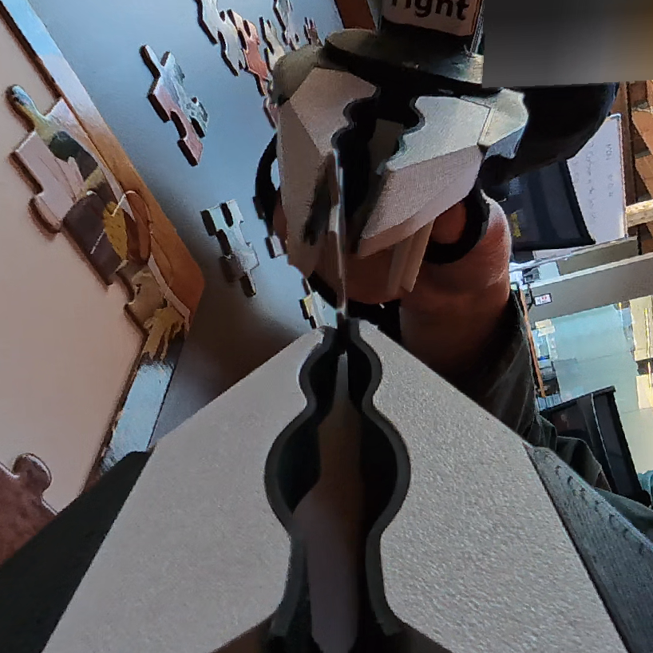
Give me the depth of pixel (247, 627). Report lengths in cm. Maybe 6.8 centimeters.
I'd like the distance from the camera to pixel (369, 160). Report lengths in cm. I'd estimate 25.1 centimeters.
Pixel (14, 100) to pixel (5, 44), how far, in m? I'd say 0.017 meters.
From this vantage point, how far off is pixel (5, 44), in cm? Estimated at 17.9 centimeters.
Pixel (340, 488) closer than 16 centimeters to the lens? No
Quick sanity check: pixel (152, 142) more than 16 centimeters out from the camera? Yes
